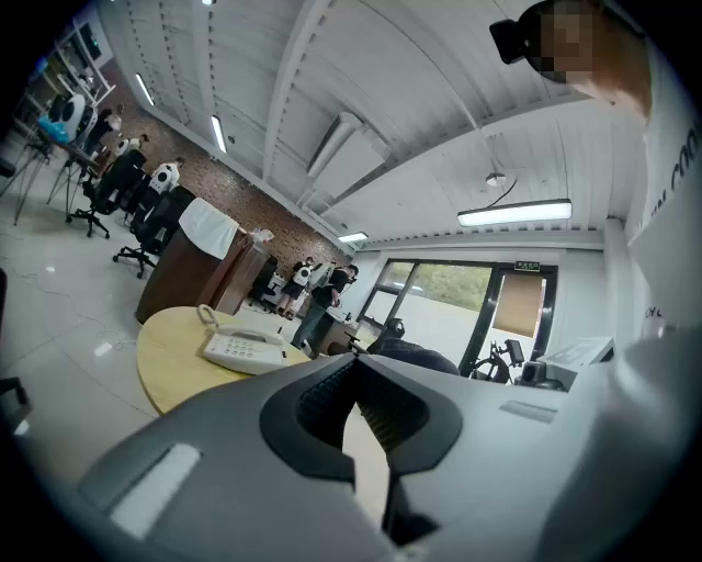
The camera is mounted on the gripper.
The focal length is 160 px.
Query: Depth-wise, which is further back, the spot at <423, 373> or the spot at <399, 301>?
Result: spot at <399, 301>
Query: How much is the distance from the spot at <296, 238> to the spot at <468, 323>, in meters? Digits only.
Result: 4.31
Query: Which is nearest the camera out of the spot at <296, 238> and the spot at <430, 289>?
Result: spot at <430, 289>
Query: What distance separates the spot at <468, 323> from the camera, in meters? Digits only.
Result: 2.14
